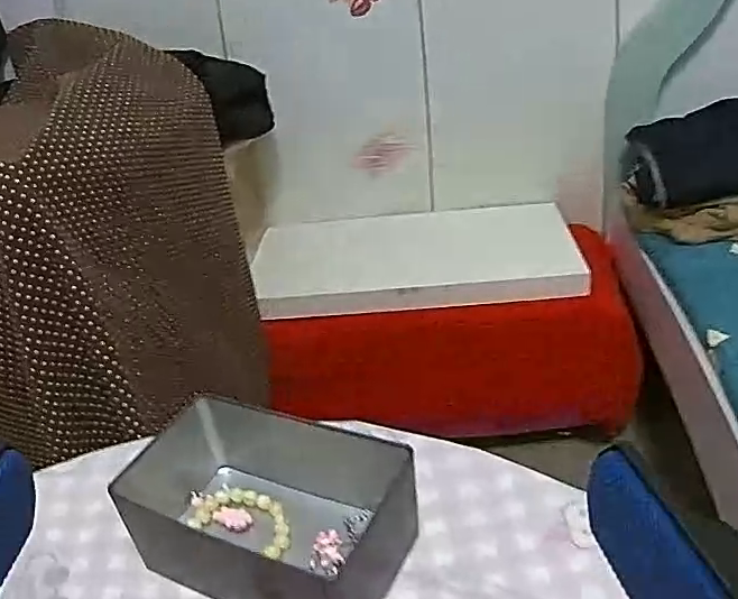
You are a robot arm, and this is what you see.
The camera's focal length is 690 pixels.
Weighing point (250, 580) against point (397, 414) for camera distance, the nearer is point (250, 580).
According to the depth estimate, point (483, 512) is 16 in from the camera.
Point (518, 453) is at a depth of 53 in.
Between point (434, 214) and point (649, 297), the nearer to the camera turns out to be point (649, 297).
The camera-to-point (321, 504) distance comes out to 16 in.
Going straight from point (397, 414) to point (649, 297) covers 20 in.
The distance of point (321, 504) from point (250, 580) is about 4 in.
